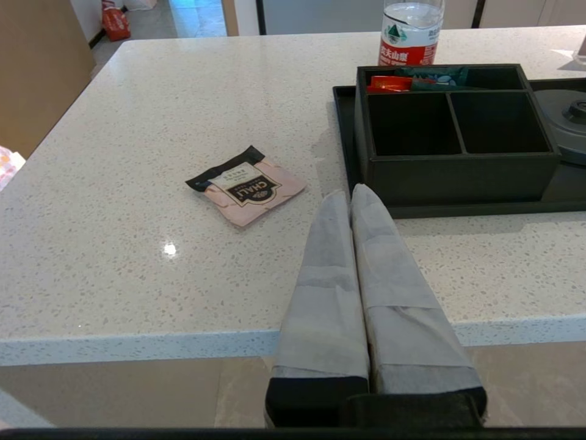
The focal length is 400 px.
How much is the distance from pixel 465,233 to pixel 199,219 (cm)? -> Approx. 23.9 cm.
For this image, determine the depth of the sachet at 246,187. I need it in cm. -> Approx. 38.9 cm.
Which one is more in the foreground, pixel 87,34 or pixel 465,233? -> Pixel 465,233.
